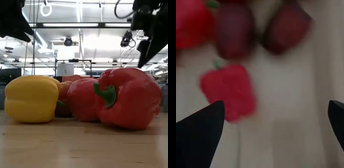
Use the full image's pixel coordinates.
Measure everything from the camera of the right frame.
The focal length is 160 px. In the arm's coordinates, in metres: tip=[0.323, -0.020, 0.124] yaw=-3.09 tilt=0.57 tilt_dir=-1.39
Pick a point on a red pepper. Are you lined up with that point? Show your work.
Red pepper: pixel (228, 90)
Going straight down, the gripper lands at: (277, 110)
Error right in the picture ≈ -0.057 m
Error up in the picture ≈ 0.022 m
Picture right, in the arm's axes = (cos(yaw), sin(yaw)) = (cos(-3.09), sin(-3.09)) = (-0.999, -0.052)
Picture up, in the arm's axes = (-sin(yaw), cos(yaw)) = (0.052, -0.999)
Move = error right * picture right + error up * picture up = -0.057 * (-0.999, -0.052) + 0.022 * (0.052, -0.999) = (0.058, -0.019) m
New position = tip + move = (0.323, -0.020) + (0.058, -0.019) = (0.381, -0.039) m
Length of the move = sqrt(0.058^2 + (-0.019)^2) = 0.061 m
Lined up (within 0.02 m)? 0.061 >= 0.02, so no
